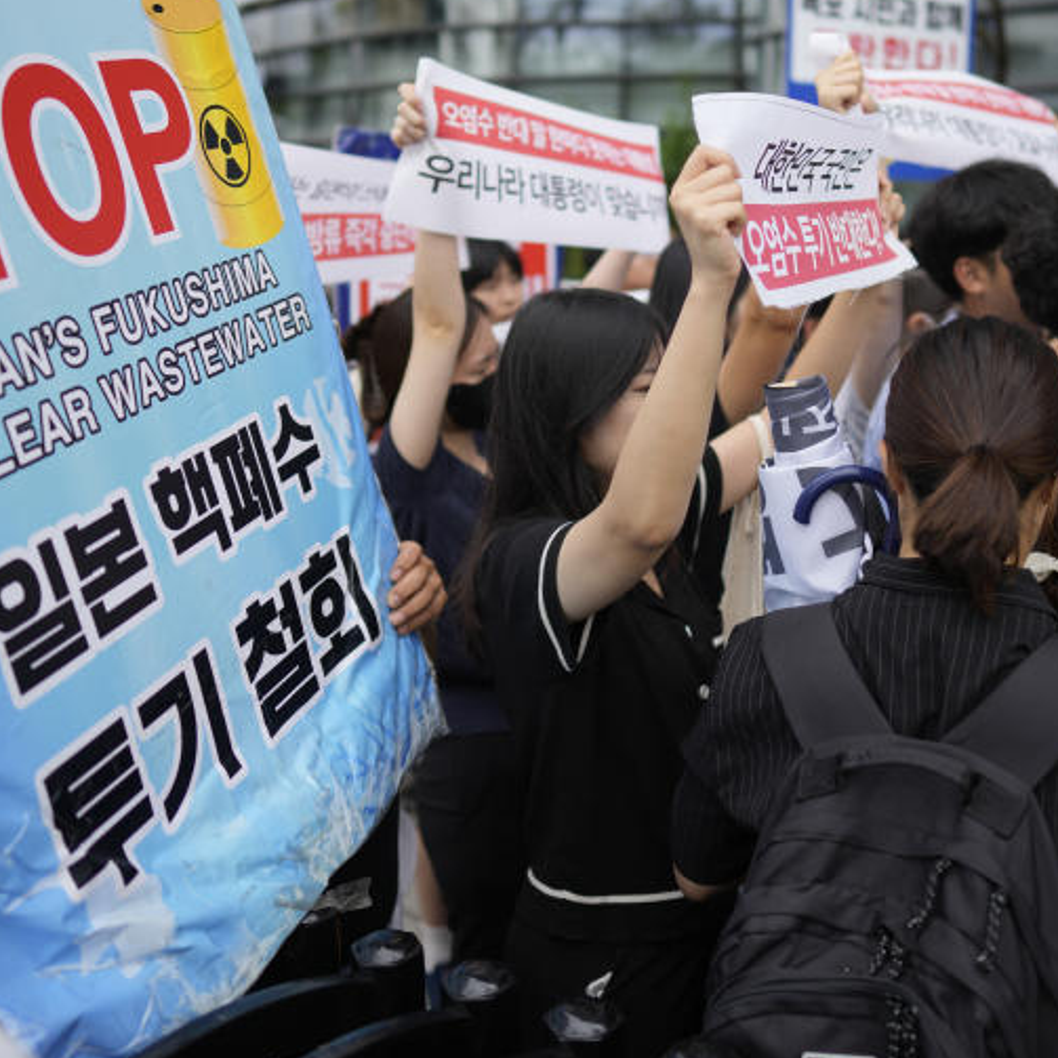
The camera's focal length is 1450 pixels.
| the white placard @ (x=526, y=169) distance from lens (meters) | 2.288 |
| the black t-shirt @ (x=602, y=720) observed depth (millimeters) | 1534 |
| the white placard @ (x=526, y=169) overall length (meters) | 0.413 |
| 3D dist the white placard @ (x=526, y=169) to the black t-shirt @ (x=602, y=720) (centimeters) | 103.0 |
